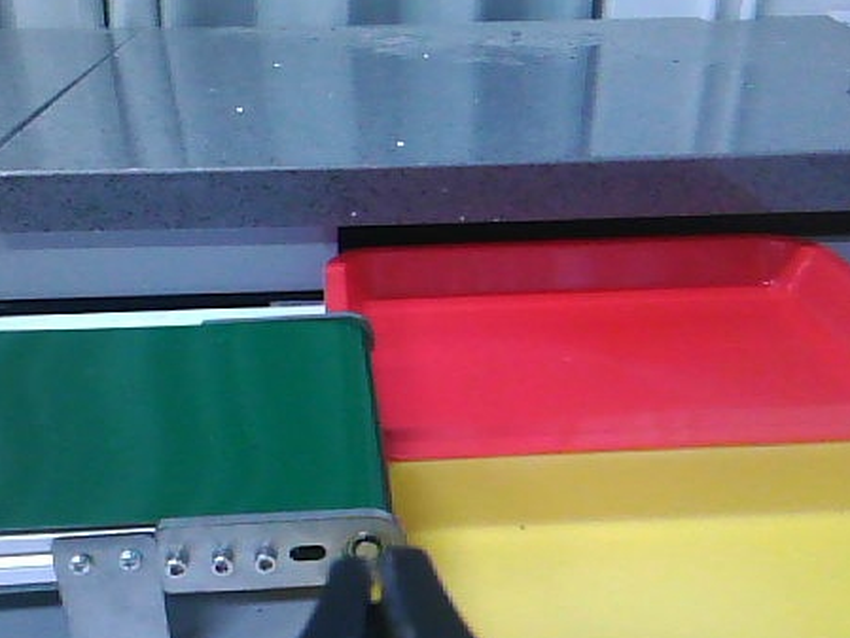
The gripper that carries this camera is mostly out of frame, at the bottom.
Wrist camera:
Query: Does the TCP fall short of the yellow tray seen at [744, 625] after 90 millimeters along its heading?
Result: Yes
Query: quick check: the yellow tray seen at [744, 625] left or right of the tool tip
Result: Right
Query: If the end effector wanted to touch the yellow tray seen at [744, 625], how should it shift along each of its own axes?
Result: 136 millimeters right, 141 millimeters down and 199 millimeters forward
